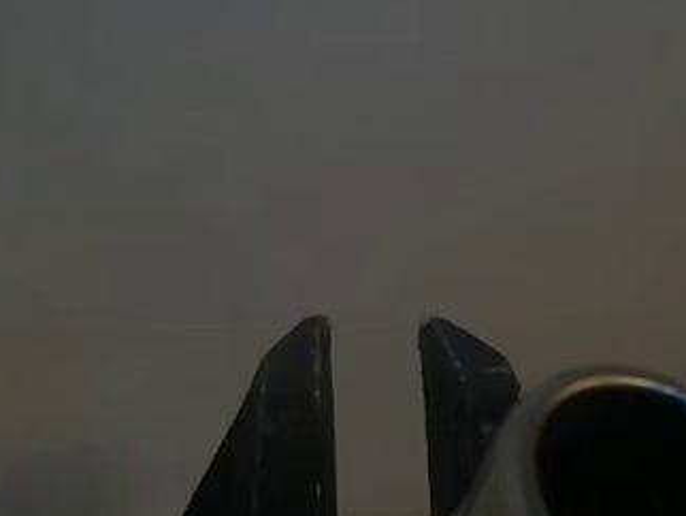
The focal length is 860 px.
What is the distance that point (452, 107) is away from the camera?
0.402 metres

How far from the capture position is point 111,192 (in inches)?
14.97

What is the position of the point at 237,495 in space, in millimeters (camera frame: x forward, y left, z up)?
(75, 9, -21)

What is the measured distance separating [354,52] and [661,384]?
0.310 m

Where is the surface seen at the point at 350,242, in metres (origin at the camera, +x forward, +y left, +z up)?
(0.442, -0.004, 0.008)

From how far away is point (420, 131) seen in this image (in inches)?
15.96

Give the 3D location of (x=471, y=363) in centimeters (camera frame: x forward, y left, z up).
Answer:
(9.3, -1.4, -1.1)

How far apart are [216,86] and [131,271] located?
0.110 metres

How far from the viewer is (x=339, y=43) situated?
1.181 ft

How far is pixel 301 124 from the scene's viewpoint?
38.4cm

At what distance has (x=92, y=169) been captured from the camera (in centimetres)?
36.9

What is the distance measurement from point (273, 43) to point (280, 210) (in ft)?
0.298

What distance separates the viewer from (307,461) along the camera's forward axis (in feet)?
0.252

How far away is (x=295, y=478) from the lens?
0.075 m

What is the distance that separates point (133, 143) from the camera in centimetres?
36.7

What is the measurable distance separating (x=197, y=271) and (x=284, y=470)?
358mm

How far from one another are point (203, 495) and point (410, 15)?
31.0 cm
